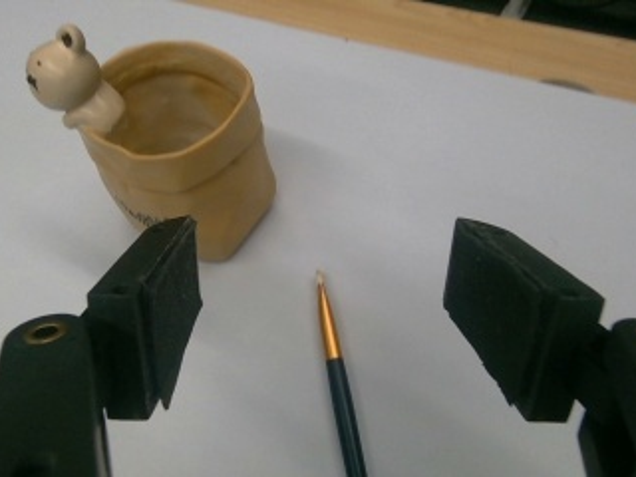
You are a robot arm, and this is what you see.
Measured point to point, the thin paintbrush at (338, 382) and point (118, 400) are 11.8 centimeters apart.
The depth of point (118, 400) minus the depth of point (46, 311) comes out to -13.6 centimeters.
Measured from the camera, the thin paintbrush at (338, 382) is 17.6 centimeters away.
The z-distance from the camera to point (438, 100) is 27.3 centimeters.
